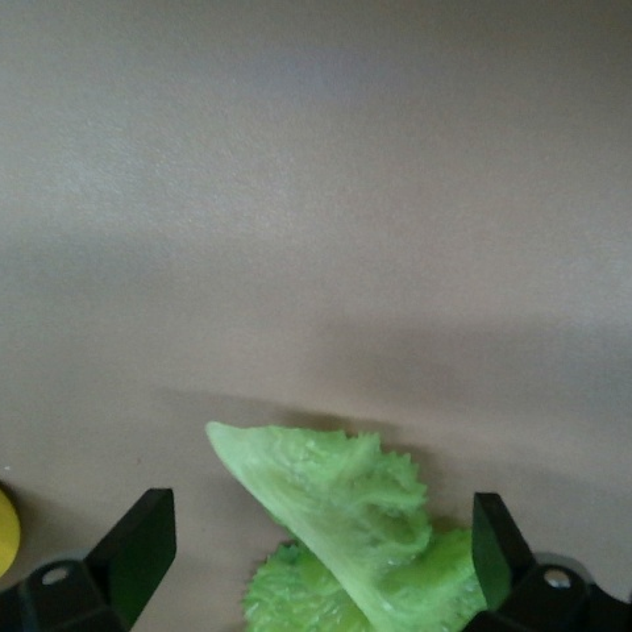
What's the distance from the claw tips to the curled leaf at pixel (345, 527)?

9 mm.

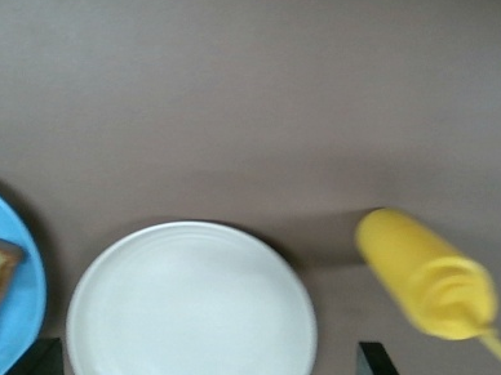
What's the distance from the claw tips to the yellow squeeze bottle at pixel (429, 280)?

165 mm.

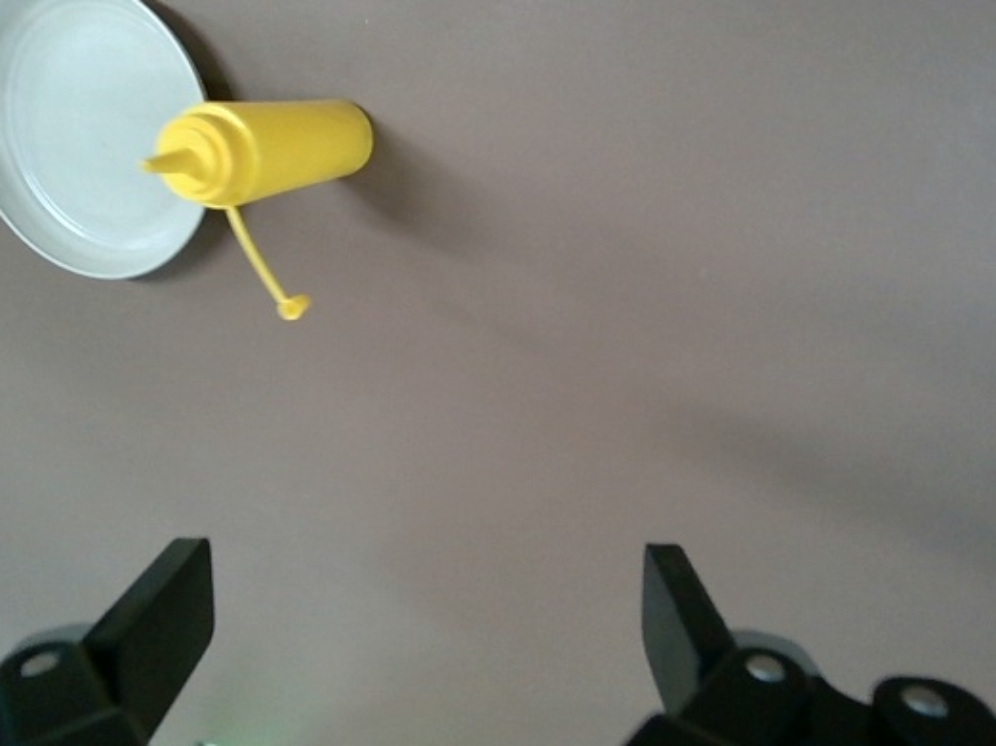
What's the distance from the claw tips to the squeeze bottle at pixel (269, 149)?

233 mm.

